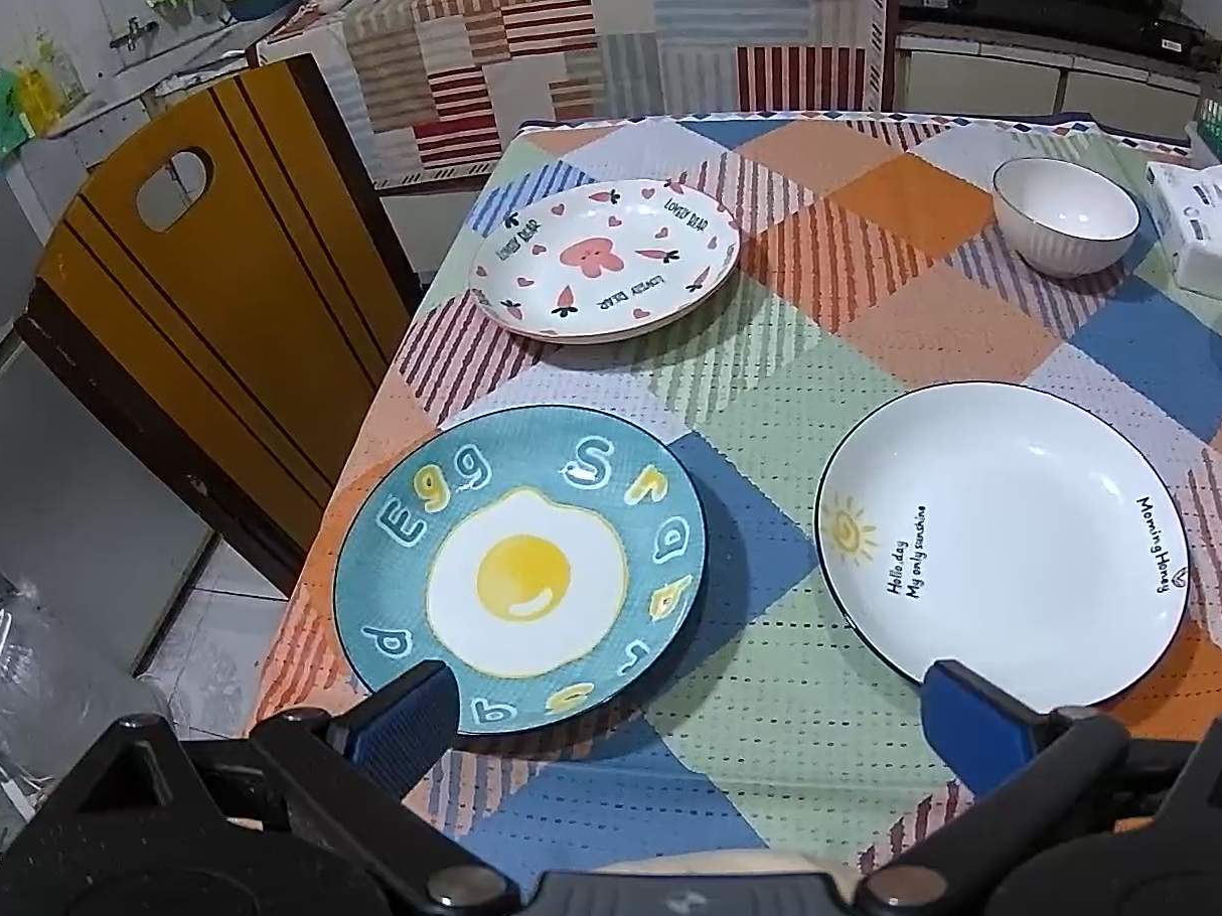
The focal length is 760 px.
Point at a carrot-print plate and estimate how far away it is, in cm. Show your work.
Position in the image: (608, 259)
Endpoints: (476, 299), (737, 223)
Apparent size = sqrt((737 - 476)^2 + (299 - 223)^2) = 272 px
True size ≈ 19.8 cm
Depth = focal length * true size / apparent size = 760 * 19.8 / 272 = 55.3 cm
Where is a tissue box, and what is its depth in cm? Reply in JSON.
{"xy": [1212, 237], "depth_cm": 45.7}
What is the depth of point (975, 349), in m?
0.473
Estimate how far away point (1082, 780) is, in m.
0.077
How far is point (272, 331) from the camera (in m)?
0.626
